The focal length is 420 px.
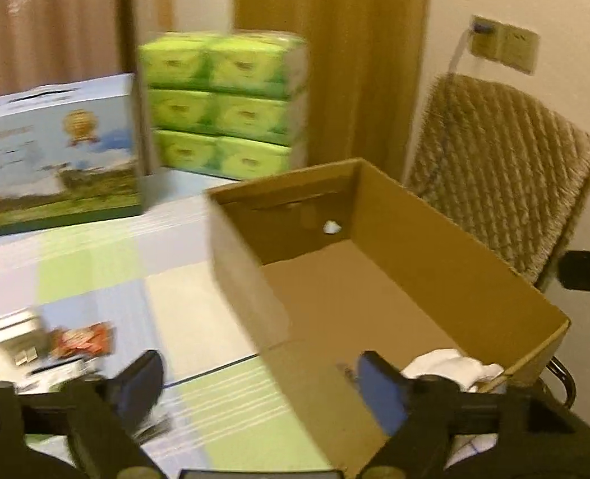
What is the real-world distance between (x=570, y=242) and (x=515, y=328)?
52.2 centimetres

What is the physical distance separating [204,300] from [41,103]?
1.181 ft

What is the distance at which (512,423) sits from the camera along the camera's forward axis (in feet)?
0.242

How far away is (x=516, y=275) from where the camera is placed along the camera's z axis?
355mm

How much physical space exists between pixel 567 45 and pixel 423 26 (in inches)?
14.65

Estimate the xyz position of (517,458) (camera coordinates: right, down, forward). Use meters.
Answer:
(0.040, 0.038, 0.059)

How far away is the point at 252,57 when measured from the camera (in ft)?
1.888

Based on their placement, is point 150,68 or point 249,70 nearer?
point 249,70

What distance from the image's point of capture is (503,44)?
29.04 inches

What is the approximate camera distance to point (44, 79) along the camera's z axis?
1140 mm

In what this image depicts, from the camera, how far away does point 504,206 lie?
786 millimetres

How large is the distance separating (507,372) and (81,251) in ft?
1.780

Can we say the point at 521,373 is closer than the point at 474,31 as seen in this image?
Yes

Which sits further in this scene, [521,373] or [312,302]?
[312,302]

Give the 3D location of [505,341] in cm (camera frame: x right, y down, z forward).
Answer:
(21.7, 10.1, 38.2)

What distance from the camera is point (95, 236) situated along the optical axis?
574 millimetres

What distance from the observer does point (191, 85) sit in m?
0.636

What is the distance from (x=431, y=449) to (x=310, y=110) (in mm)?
837

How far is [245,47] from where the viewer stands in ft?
1.877

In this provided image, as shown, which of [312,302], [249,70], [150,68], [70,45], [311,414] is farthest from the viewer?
[70,45]

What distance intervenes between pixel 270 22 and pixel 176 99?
22.6 centimetres

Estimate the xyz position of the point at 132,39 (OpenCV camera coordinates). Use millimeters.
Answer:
(-558, -713, 1279)

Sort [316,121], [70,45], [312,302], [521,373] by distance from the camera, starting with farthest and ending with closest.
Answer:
[70,45] > [316,121] > [312,302] > [521,373]
